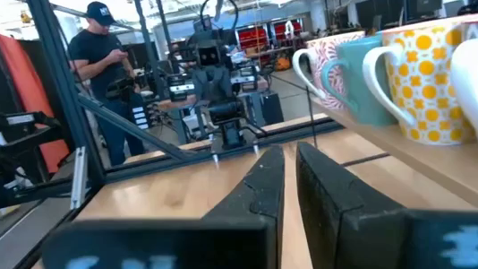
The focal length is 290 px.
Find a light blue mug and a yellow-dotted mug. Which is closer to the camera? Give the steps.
Light blue mug: at (369, 112), depth ≈ 33.6 cm
Yellow-dotted mug: at (421, 44), depth ≈ 23.3 cm
Depths: 23.3 < 33.6
Answer: yellow-dotted mug
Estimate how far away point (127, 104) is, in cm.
222.7
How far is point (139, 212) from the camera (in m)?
0.560
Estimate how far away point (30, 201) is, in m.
0.735
